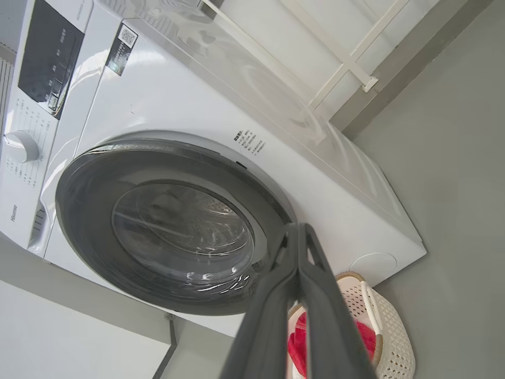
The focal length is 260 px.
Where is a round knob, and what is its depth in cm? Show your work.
Position in the image: (20, 147)
Edge pixels: (18, 130), (26, 162)
Apparent span = √((26 - 18)² + (162 - 130)²) = 33 px
Actual span ≈ 5.1 cm
Depth = focal length · actual span / apparent span = 260 · 5.1 / 33 = 40.2 cm
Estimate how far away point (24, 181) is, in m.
0.445
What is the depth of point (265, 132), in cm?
40.3
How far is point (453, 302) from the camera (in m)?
0.479
